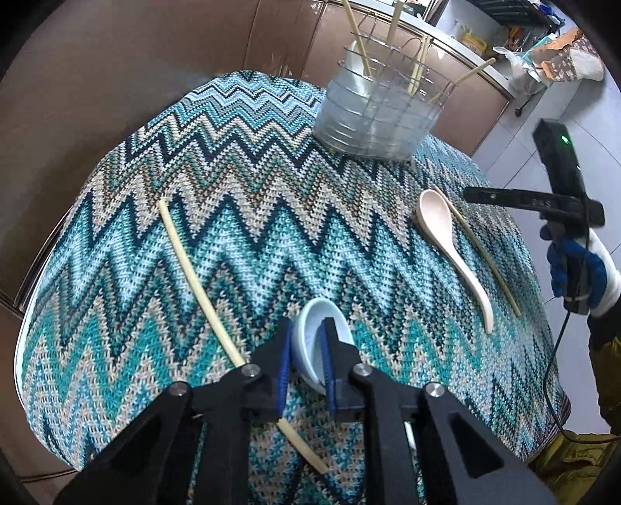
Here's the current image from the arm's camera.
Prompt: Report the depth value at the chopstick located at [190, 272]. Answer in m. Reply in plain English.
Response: The z-distance from the camera to the chopstick located at [190, 272] is 0.13 m.

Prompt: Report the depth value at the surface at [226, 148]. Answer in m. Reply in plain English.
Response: The z-distance from the camera to the surface at [226, 148] is 0.20 m.

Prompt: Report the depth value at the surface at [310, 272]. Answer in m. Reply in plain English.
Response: The z-distance from the camera to the surface at [310, 272] is 0.15 m.

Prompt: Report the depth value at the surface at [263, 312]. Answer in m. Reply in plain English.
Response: The z-distance from the camera to the surface at [263, 312] is 0.13 m.

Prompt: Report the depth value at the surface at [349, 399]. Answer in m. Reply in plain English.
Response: The z-distance from the camera to the surface at [349, 399] is 0.07 m.

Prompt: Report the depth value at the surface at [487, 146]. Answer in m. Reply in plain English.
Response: The z-distance from the camera to the surface at [487, 146] is 0.78 m.

